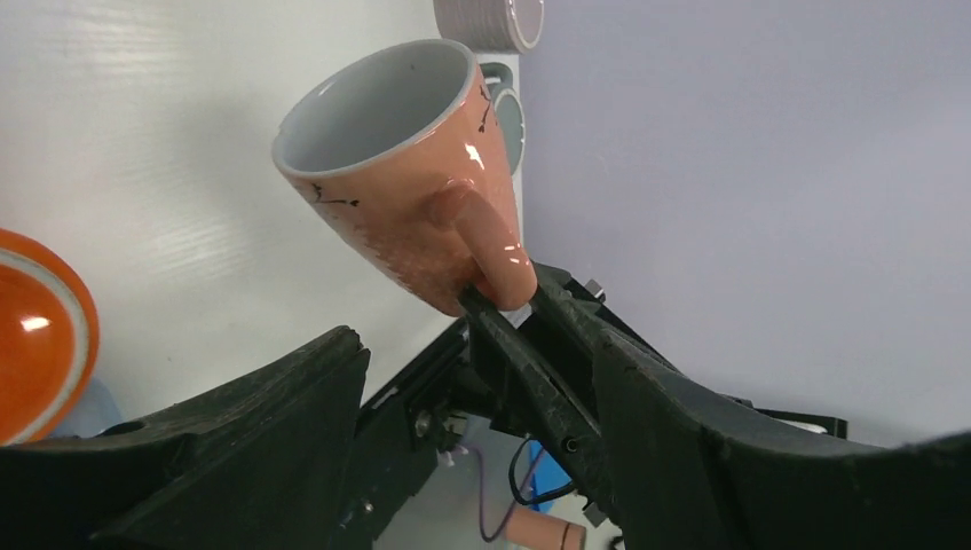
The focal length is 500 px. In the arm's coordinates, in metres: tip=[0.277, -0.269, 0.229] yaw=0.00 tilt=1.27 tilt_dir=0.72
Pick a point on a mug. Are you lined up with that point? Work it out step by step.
Mug: at (394, 195)
Going straight down, the gripper lands at: (64, 276)
Offset right in the image ≈ 0.008 m
Offset up in the image ≈ 0.040 m
Image right, in the arm's axes = (cos(yaw), sin(yaw)) = (cos(0.00), sin(0.00)) = (1.000, 0.000)
Image up, in the arm's axes = (-sin(yaw), cos(yaw)) = (0.000, 1.000)
Move = offset right × image right + offset up × image up = 0.008 × (1.000, 0.000) + 0.040 × (0.000, 1.000) = (0.008, 0.040) m
Goal = tip + move = (0.277, -0.269) + (0.008, 0.040) = (0.285, -0.229) m
Distance to move = √(0.008² + 0.040²) = 0.041 m
Lined up (within 0.02 m)? 0.041 ≥ 0.02, so no
